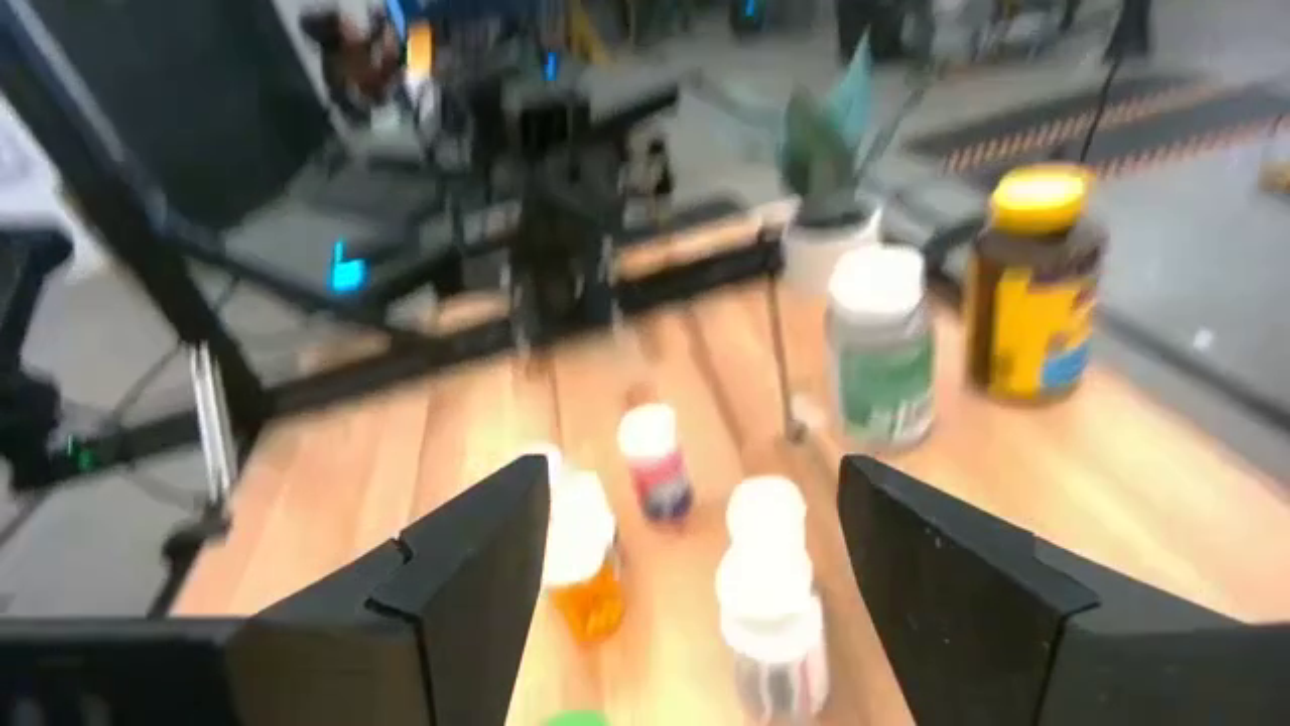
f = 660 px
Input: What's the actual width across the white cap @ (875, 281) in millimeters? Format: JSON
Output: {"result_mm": 51}
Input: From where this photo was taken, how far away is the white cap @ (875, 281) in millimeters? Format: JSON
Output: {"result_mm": 372}
